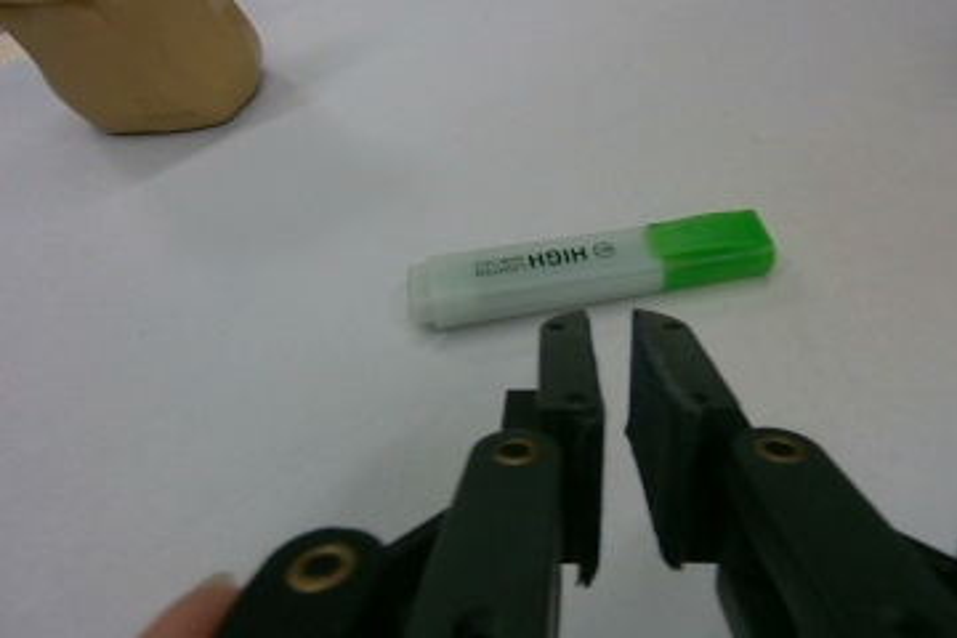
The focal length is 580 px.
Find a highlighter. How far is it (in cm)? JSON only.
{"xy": [594, 267], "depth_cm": 19.7}
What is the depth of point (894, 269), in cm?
22.0
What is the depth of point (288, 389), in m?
0.190
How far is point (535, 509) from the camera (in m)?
0.063
